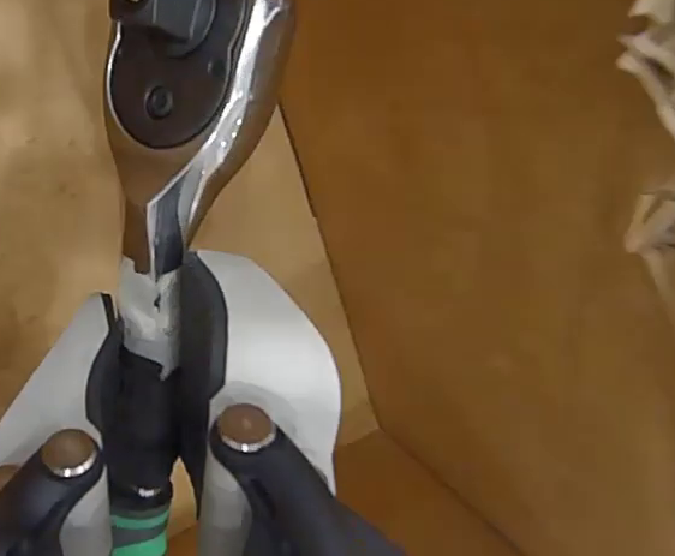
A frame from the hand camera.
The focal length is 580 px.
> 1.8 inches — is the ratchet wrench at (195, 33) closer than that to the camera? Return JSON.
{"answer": false}
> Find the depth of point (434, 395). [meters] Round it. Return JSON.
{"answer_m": 0.23}
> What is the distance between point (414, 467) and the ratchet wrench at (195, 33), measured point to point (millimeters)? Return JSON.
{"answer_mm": 225}
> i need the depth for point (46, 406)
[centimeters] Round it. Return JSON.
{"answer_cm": 9}
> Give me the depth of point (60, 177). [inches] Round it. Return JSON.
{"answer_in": 8}
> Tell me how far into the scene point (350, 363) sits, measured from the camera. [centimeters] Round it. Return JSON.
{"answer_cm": 28}
